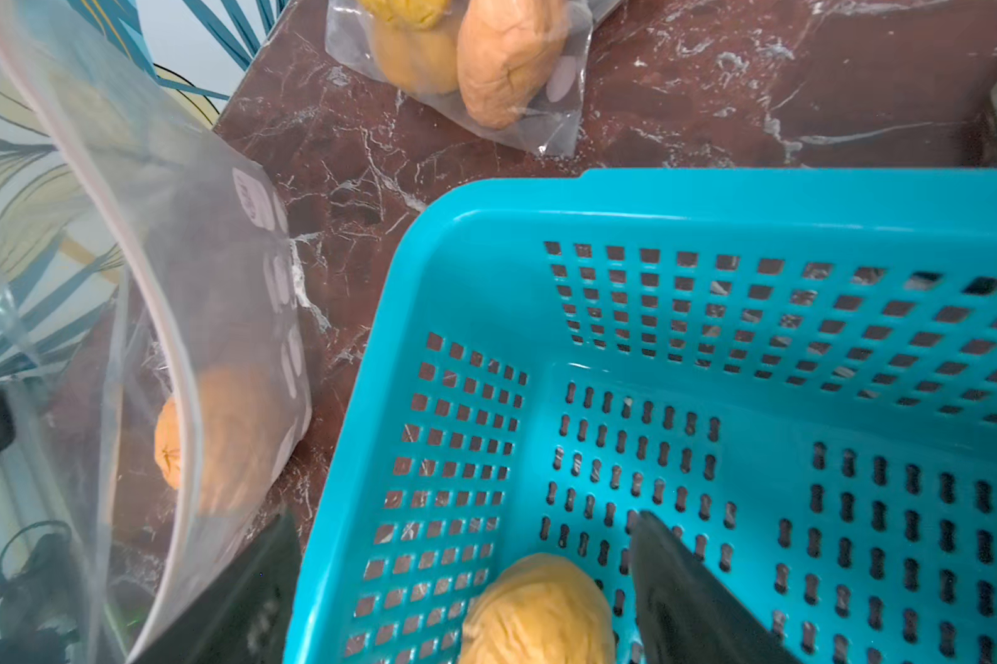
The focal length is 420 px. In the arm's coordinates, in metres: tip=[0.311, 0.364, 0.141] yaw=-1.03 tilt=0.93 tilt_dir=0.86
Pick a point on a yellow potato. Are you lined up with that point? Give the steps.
Yellow potato: at (535, 624)
Going straight down, the gripper lands at: (565, 509)
Gap right in the picture ~ -0.003 m
Gap up in the picture ~ -0.033 m
Picture right, in the arm's axes = (cos(yaw), sin(yaw)) = (cos(-1.03), sin(-1.03)) = (0.515, -0.857)
Picture up, in the arm's axes = (-sin(yaw), cos(yaw)) = (0.857, 0.515)
Move = gap right * picture right + gap up * picture up = -0.003 * (0.515, -0.857) + (-0.033) * (0.857, 0.515) = (-0.030, -0.014) m
Goal = tip + move = (0.311, 0.364) + (-0.030, -0.014) = (0.281, 0.350) m
Distance to move = sqrt((-0.030)**2 + (-0.014)**2) = 0.033 m
Lined up (within 0.02 m)? 0.033 >= 0.02, so no
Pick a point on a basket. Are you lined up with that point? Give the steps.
Basket: at (774, 357)
Going straight down, the gripper lands at: (565, 509)
Gap right in the picture ~ 0.090 m
Gap up in the picture ~ 0.052 m
Picture right, in the arm's axes = (cos(yaw), sin(yaw)) = (cos(-1.03), sin(-1.03)) = (0.515, -0.857)
Picture up, in the arm's axes = (-sin(yaw), cos(yaw)) = (0.857, 0.515)
Move = gap right * picture right + gap up * picture up = 0.090 * (0.515, -0.857) + 0.052 * (0.857, 0.515) = (0.091, -0.050) m
Goal = tip + move = (0.311, 0.364) + (0.091, -0.050) = (0.402, 0.314) m
Distance to move = sqrt(0.091**2 + (-0.050)**2) = 0.104 m
Lined up (within 0.02 m)? 0.104 >= 0.02, so no
